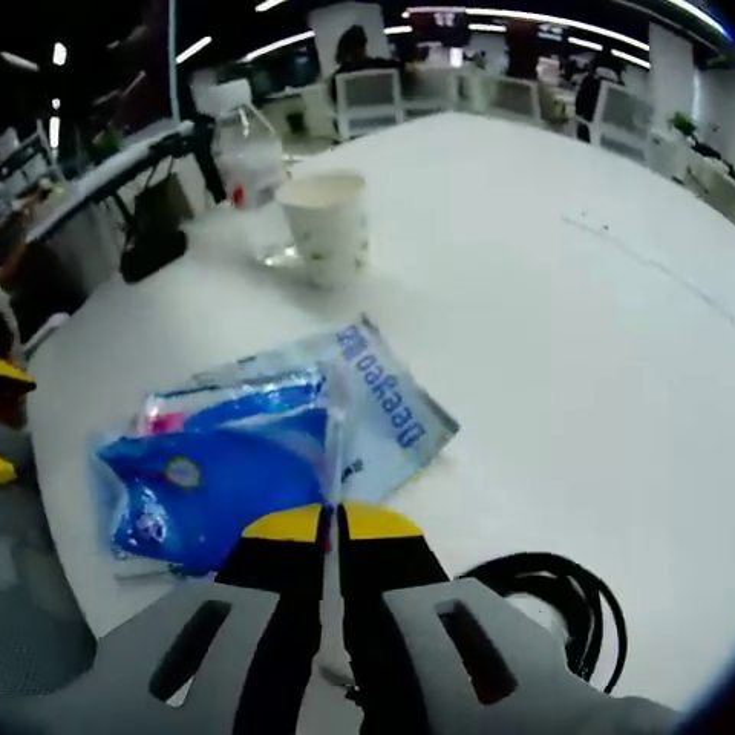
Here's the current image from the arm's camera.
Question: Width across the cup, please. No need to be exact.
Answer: 52 mm

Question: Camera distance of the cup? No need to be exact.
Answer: 189 mm

